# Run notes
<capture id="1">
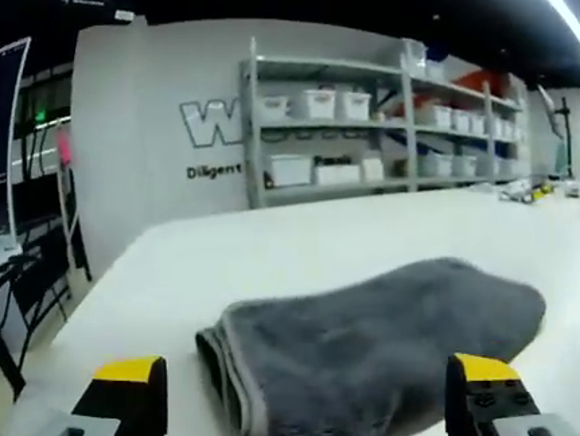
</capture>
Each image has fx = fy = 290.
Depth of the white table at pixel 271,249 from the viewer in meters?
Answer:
0.59
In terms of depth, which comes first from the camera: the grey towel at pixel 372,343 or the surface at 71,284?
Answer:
grey towel at pixel 372,343
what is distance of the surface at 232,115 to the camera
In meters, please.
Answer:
2.66
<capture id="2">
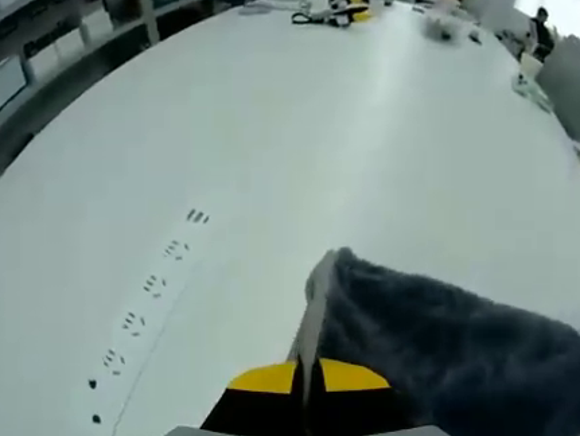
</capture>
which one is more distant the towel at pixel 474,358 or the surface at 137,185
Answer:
surface at 137,185
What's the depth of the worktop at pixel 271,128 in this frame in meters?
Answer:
0.38
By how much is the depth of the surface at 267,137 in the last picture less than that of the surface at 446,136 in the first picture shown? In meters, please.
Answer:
3.14
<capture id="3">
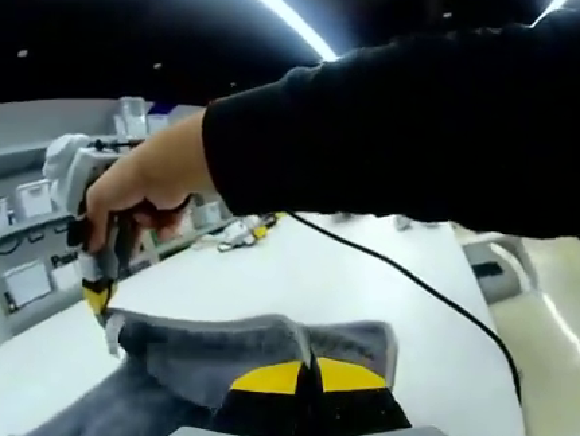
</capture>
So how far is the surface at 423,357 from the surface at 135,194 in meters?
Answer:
0.29
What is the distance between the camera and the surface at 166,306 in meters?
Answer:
0.57
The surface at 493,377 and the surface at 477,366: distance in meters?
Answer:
0.02
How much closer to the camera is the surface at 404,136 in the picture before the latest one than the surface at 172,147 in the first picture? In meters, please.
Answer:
2.14
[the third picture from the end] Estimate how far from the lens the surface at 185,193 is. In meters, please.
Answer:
2.60
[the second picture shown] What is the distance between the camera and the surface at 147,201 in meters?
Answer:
0.31
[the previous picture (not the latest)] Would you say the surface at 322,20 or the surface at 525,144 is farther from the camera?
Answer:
surface at 322,20
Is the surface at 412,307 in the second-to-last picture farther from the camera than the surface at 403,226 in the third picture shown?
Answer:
no
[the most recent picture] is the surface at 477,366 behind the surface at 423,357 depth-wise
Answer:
no
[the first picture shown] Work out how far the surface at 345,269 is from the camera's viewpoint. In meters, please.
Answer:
0.45
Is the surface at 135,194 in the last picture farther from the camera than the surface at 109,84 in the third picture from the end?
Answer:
no
